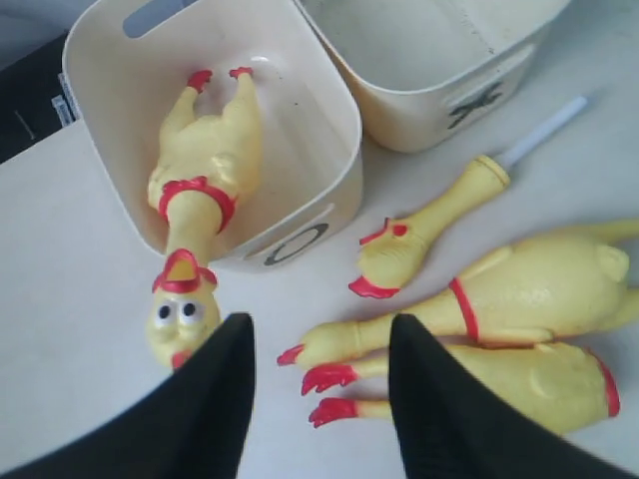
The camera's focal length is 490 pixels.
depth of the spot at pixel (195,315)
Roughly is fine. Roughly 10 inches from the viewpoint.
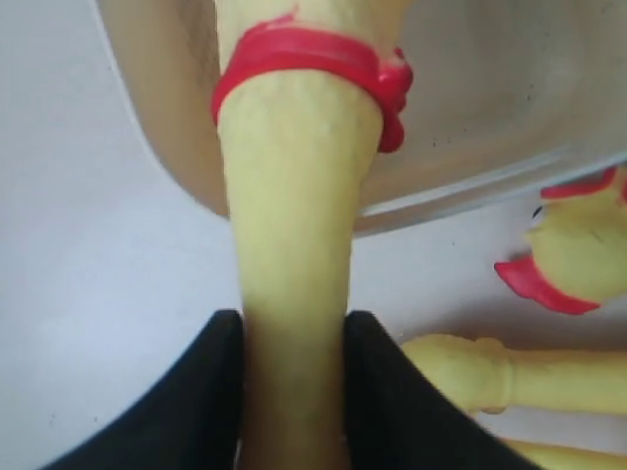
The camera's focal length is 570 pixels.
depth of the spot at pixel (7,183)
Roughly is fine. Roughly 13 inches from the viewpoint.
